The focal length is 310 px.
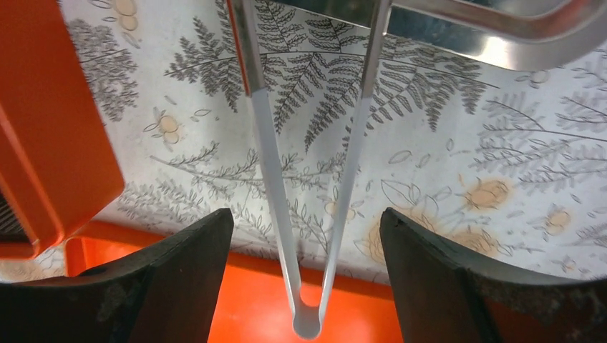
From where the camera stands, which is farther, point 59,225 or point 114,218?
point 114,218

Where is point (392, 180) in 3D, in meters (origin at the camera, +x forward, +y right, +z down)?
(0.174, 0.048, 0.003)

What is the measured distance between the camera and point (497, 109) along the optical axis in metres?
0.151

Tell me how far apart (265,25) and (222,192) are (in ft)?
0.321

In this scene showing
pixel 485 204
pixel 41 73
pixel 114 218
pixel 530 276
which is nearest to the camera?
pixel 530 276

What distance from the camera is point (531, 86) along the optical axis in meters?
0.145

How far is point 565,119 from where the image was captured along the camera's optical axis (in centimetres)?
15.0

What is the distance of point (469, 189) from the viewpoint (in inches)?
6.77

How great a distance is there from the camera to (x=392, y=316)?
0.221 meters

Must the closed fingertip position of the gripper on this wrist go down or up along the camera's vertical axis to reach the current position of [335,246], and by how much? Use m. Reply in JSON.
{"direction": "down", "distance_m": 0.026}

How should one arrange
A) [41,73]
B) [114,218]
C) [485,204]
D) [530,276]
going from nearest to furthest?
[530,276]
[41,73]
[485,204]
[114,218]

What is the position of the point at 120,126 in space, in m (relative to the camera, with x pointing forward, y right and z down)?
(0.176, -0.106, -0.028)

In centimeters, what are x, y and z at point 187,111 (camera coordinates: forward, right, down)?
(16.8, -6.4, -3.4)

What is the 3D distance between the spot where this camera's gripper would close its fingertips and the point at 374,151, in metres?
0.052

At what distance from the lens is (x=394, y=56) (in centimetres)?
14.5

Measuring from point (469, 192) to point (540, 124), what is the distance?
48mm

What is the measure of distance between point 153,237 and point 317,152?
0.417ft

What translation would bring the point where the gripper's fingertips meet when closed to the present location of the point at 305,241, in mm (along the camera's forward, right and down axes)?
(50, 0, 24)

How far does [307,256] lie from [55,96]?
0.534ft

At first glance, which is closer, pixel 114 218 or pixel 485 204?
pixel 485 204

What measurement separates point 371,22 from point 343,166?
0.240ft

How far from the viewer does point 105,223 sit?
20.9 centimetres

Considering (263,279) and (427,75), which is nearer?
(427,75)

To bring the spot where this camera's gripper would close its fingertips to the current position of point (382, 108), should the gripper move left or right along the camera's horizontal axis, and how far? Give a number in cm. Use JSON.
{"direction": "right", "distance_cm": 3.9}

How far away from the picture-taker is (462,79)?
146 millimetres

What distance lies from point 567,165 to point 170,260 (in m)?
0.192

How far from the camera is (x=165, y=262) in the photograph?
0.271 feet
